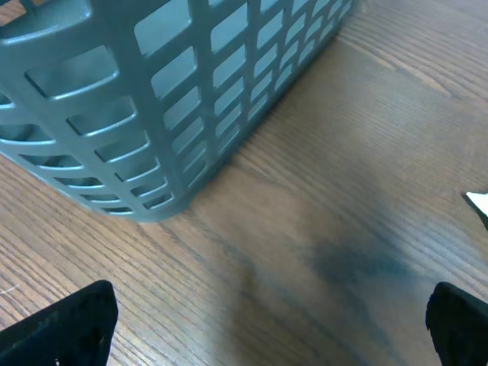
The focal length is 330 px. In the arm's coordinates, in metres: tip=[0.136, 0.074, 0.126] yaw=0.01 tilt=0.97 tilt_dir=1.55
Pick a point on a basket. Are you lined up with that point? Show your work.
Basket: at (117, 90)
Spot straight below the gripper: (256, 339)
Error right in the picture ≈ -0.053 m
Error up in the picture ≈ 0.067 m
Picture right, in the arm's axes = (cos(yaw), sin(yaw)) = (cos(0.01), sin(0.01)) = (1.000, 0.010)
Picture up, in the arm's axes = (-sin(yaw), cos(yaw)) = (-0.010, 1.000)
Move = error right × picture right + error up × picture up = -0.053 × (1.000, 0.010) + 0.067 × (-0.010, 1.000) = (-0.054, 0.066) m
New position = tip + move = (0.136, 0.074) + (-0.054, 0.066) = (0.082, 0.140) m
Length of the move = √((-0.054)² + 0.066²) = 0.085 m
Lined up (within 0.02 m)? 0.085 ≥ 0.02, so no
